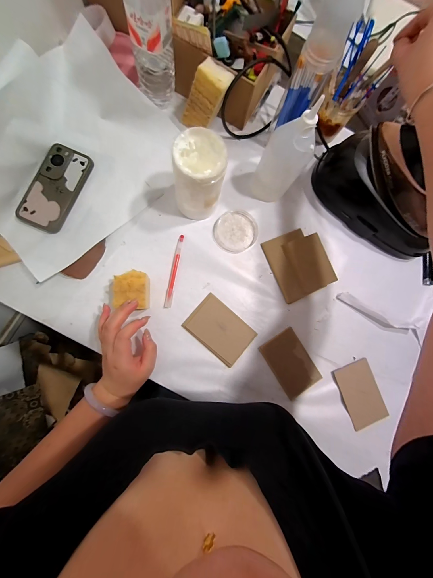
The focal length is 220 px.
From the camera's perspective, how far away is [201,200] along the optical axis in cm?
38.6

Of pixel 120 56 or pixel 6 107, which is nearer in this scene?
pixel 6 107

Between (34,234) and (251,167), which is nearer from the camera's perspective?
(34,234)

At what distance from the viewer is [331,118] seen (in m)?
0.439

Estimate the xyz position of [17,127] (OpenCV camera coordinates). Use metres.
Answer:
(-0.320, -0.258, 0.355)

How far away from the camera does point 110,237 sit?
0.421 metres

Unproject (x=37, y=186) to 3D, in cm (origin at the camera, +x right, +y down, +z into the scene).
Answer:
(-32.8, -18.7, 40.4)

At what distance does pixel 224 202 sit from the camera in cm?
46.2

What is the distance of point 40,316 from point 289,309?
0.463 meters

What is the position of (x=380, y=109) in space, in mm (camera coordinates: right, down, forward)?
(364, -398, 490)

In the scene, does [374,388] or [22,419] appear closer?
[374,388]

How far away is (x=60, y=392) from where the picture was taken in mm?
671

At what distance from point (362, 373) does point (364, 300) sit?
0.152 meters

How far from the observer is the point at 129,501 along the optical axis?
0.631ft

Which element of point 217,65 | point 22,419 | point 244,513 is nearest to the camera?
point 244,513

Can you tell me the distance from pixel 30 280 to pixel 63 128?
29.1 cm

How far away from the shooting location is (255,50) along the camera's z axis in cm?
40.3

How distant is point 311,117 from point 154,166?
0.956 ft

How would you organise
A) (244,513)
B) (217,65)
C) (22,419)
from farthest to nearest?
(22,419)
(217,65)
(244,513)

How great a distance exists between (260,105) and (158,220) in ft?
1.160

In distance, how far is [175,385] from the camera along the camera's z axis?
0.407 m

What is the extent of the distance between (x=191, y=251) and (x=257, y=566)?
40.1cm

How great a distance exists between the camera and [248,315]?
441 mm
